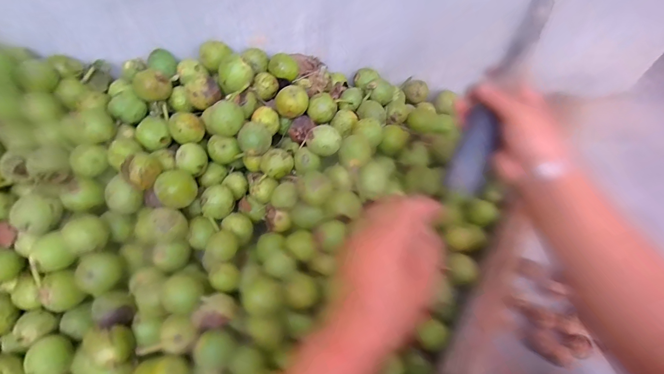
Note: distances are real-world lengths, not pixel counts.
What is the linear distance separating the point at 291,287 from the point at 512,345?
1.089 feet

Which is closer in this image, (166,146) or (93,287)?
(93,287)

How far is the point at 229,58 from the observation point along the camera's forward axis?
450 millimetres

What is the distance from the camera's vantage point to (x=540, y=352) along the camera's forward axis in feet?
1.496

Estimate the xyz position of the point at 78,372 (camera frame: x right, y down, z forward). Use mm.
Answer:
(-306, 224, 396)

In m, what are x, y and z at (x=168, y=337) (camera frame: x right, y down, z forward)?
(-0.189, 0.173, 0.378)

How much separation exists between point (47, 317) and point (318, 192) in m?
0.358

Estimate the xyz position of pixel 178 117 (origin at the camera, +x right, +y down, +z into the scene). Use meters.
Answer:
(-0.204, -0.093, 0.434)

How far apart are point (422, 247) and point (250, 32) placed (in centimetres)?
43.7

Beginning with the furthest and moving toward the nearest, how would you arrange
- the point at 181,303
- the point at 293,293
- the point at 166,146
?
the point at 166,146, the point at 293,293, the point at 181,303

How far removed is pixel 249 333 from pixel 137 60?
0.434 metres

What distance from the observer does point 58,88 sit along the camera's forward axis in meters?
0.461

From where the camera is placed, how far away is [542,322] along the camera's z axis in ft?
1.547

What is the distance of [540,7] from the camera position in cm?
36.5

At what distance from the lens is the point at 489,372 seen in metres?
0.461

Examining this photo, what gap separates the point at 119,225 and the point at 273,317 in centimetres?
23.0

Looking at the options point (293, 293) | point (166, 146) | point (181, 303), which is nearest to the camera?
point (181, 303)

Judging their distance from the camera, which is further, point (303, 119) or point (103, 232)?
point (303, 119)

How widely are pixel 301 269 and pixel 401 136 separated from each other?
250mm

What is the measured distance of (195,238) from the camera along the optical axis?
42.6 cm

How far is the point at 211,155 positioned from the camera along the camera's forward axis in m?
0.457

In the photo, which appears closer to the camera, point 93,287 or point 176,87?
point 93,287

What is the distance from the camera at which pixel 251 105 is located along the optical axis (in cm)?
47.5
